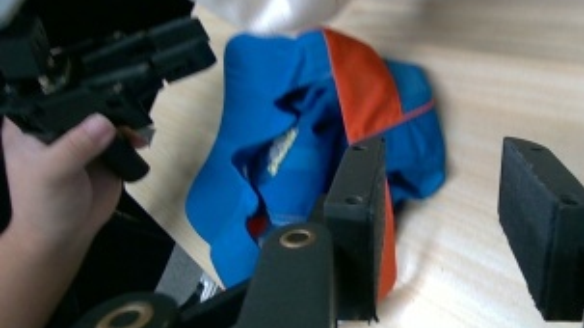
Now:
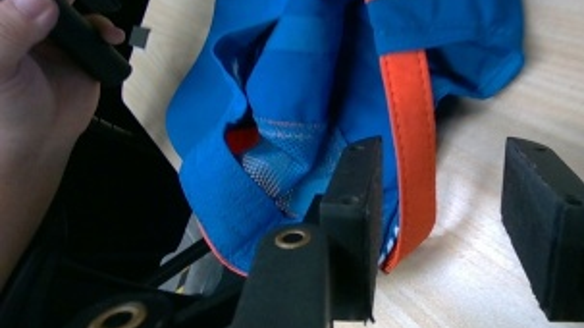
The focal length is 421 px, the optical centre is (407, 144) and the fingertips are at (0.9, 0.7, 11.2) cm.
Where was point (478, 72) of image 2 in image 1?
[419, 181]
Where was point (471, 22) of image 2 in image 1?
[412, 154]
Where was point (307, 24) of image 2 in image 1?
[309, 152]
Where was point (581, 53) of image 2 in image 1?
[476, 171]
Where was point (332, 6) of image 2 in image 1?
[324, 142]
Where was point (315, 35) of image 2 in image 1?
[314, 159]
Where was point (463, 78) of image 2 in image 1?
[409, 184]
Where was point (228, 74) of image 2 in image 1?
[241, 176]
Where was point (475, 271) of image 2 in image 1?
[428, 313]
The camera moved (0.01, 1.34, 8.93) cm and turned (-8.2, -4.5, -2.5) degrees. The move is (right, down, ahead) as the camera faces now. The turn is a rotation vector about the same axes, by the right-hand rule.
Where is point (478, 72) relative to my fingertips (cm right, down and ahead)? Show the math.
Match in image 1: (419, 181)
Lens distortion: small
With the camera's turn undone = (419, 181) rotated by (8.2, 4.5, 2.5) degrees = (452, 122)
Shift in y = 122 - 72 = 50 px
Pixels from centre = 122 - 144 = -22 px
Depth = (focal length · move down - pixels from centre · move ahead) / shift = (421 · 1.34 - (-22) · 8.93) / 50 = (564.14 - (-196.46)) / 50 = 760.6 / 50 = 15.2 cm
Right of the camera = (x - centre x) · depth / focal length = (478 - 407) · 15.2 / 421 = 2.6 cm
Down from the camera = (y - centre y) · depth / focal length = (72 - 144) · 15.2 / 421 = -2.6 cm
From the fingertips = (right, down, depth) - fingertips = (2.6, -2.6, 15.2) - (0.9, 0.7, 11.2) = (1.7, -3.3, 4.0) cm
Between the fingers? no
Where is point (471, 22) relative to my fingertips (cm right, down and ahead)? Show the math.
Match in image 1: (412, 154)
Lens distortion: small
With the camera's turn undone = (412, 154) rotated by (8.2, 4.5, 2.5) degrees = (446, 94)
Shift in y = 94 - 22 = 72 px
Pixels from centre = 94 - 144 = -50 px
Depth = (focal length · move down - pixels from centre · move ahead) / shift = (421 · 1.34 - (-50) · 8.93) / 72 = (564.14 - (-446.5)) / 72 = 1010.64 / 72 = 14.0 cm
Right of the camera = (x - centre x) · depth / focal length = (471 - 407) · 14.0 / 421 = 2.1 cm
Down from the camera = (y - centre y) · depth / focal length = (22 - 144) · 14.0 / 421 = -4.1 cm
From the fingertips = (right, down, depth) - fingertips = (2.1, -4.1, 14.0) - (0.9, 0.7, 11.2) = (1.2, -4.8, 2.8) cm
Between the fingers? no
